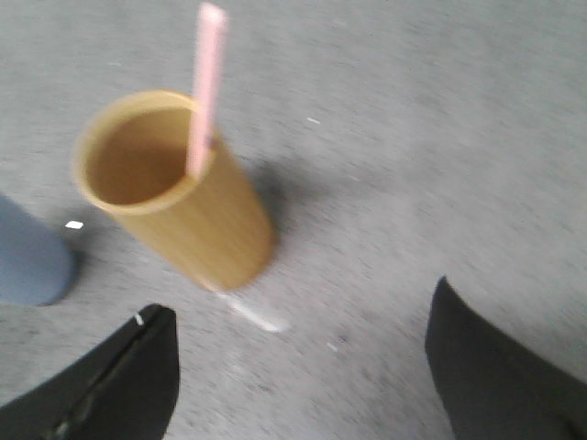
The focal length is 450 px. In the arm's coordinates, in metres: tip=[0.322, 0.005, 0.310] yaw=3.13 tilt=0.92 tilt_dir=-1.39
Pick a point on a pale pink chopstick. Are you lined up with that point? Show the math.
Pale pink chopstick: at (205, 88)
Where the gripper would land, going straight down: (379, 419)
Error right in the image ≈ -0.047 m
Error up in the image ≈ 0.121 m
Image right, in the arm's axes = (cos(yaw), sin(yaw)) = (cos(3.13), sin(3.13)) = (-1.000, 0.012)
Image up, in the arm's axes = (-sin(yaw), cos(yaw)) = (-0.012, -1.000)
Move = error right * image right + error up * image up = -0.047 * (-1.000, 0.012) + 0.121 * (-0.012, -1.000) = (0.046, -0.122) m
Goal = tip + move = (0.322, 0.005) + (0.046, -0.122) = (0.368, -0.117) m
Distance to move = sqrt(0.046^2 + (-0.122)^2) = 0.130 m
Lined up (within 0.02 m)? 0.130 >= 0.02, so no
